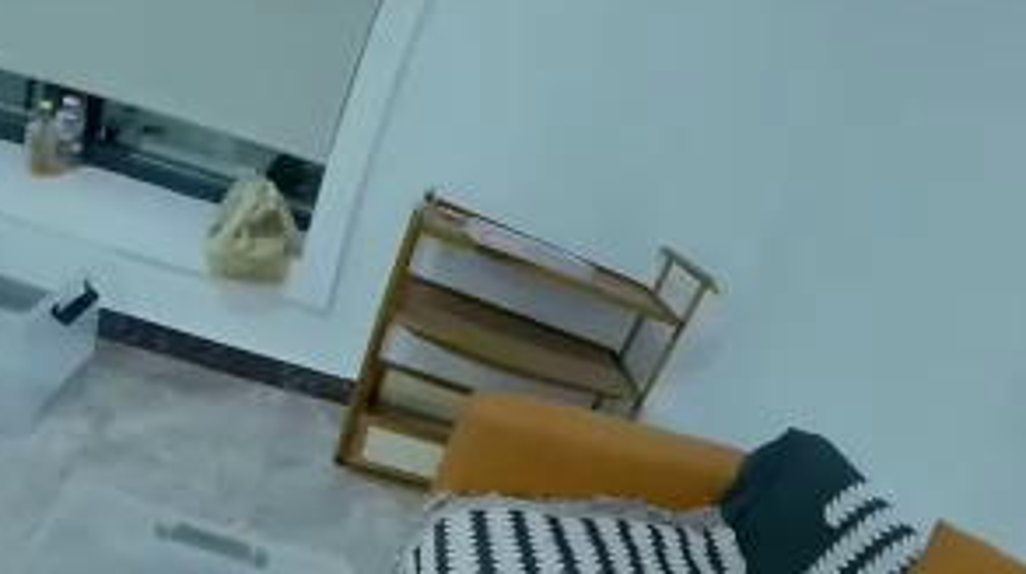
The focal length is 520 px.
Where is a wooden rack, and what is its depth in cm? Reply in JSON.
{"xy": [488, 302], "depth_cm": 140.9}
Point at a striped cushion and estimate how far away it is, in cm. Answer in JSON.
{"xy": [477, 558], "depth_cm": 72.0}
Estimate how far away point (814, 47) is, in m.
1.27
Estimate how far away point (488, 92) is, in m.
1.17
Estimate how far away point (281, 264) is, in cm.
120.4
